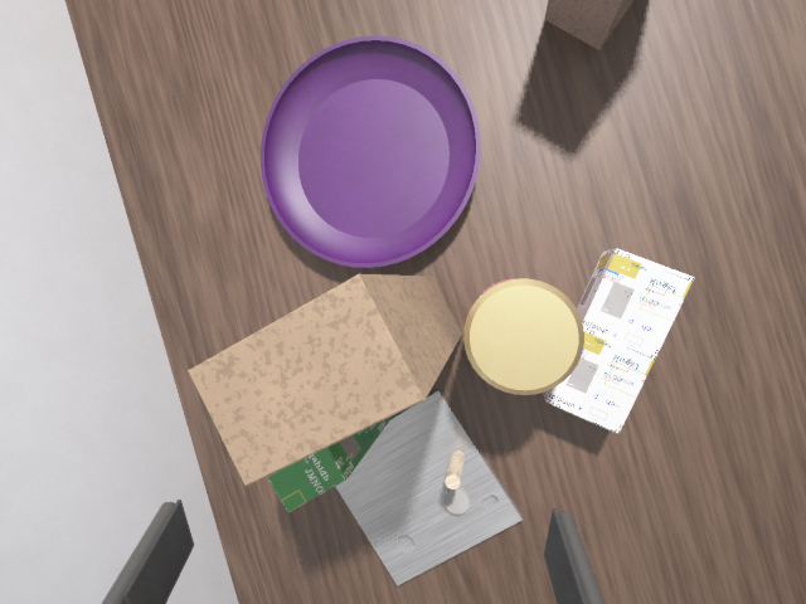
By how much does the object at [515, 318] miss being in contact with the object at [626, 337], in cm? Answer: 0.5cm
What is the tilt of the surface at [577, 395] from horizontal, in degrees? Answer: 0°
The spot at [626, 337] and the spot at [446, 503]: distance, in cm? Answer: 20.6cm
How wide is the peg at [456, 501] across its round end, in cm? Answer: 2.2cm
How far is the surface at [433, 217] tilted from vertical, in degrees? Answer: 65°
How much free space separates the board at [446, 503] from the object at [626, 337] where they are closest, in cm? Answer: 7.4cm
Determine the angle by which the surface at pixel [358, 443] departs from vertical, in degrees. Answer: 0°
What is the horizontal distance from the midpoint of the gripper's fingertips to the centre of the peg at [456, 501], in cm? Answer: 13.9cm
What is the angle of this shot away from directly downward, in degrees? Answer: 12°
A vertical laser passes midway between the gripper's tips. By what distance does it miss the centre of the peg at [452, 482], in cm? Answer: 10.2cm
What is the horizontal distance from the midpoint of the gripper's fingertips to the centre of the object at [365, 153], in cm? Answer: 17.9cm
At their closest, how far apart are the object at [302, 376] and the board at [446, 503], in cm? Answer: 3.4cm
